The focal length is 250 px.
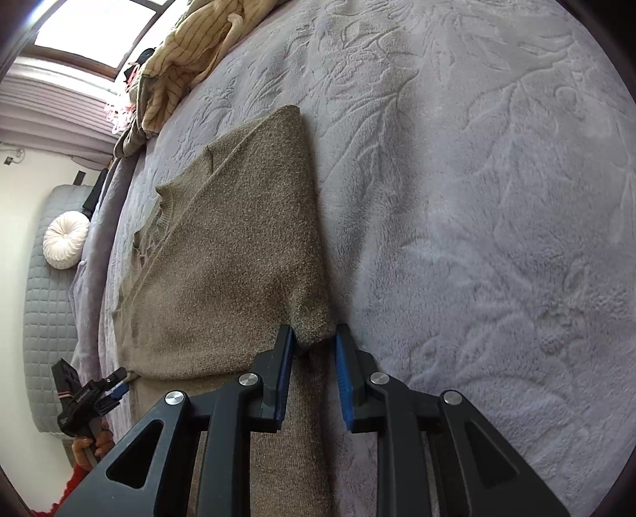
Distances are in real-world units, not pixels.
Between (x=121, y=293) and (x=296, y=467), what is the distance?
1.271ft

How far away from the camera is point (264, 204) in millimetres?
119

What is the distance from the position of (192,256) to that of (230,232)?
43mm

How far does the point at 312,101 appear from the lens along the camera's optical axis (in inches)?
4.74

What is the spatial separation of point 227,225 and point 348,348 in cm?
9.6

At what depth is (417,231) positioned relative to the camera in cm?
7.9

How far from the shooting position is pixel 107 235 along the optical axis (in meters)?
0.446

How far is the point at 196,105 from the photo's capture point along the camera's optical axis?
221 millimetres

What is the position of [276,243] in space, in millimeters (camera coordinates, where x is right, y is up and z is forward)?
(-17, 13, 110)

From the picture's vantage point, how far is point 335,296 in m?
0.098

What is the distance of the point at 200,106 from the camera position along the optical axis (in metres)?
0.211

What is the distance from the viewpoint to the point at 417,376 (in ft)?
0.231

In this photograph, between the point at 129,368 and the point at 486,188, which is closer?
the point at 486,188

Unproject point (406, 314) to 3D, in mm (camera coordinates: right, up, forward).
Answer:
(32, -15, 78)

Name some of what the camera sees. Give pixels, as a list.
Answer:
- round white pleated cushion [65,239]
- grey quilted panel [47,318]

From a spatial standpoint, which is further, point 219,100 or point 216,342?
point 219,100

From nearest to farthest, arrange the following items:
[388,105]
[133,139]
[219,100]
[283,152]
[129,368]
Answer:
1. [388,105]
2. [283,152]
3. [219,100]
4. [129,368]
5. [133,139]

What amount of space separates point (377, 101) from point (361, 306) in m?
0.094
